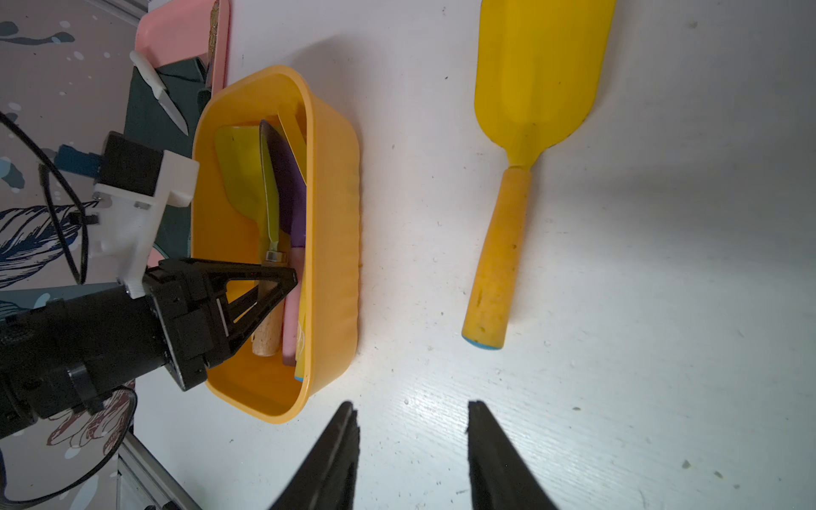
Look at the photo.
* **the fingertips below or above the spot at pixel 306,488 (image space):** above
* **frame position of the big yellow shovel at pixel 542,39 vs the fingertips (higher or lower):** higher
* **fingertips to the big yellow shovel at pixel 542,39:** 7.7 inches
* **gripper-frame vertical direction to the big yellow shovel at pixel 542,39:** up
